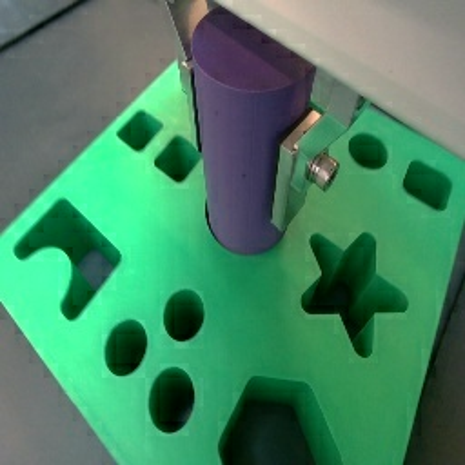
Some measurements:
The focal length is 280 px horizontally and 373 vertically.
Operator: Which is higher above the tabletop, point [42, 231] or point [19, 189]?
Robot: point [42, 231]
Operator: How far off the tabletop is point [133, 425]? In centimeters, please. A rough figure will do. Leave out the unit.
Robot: 5
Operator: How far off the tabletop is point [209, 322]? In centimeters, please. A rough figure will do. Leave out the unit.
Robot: 5
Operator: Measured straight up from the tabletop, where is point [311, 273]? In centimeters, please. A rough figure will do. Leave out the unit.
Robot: 5
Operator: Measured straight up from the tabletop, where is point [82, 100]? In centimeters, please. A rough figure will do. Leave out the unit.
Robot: 0
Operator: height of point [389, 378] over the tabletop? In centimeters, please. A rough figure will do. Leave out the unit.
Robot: 4
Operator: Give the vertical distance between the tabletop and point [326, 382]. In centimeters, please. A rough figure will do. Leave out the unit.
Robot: 5
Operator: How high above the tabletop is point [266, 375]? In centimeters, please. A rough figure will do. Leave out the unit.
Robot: 5
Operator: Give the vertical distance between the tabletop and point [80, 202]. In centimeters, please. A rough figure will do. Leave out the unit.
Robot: 5
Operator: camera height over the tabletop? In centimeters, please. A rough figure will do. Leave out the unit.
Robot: 19
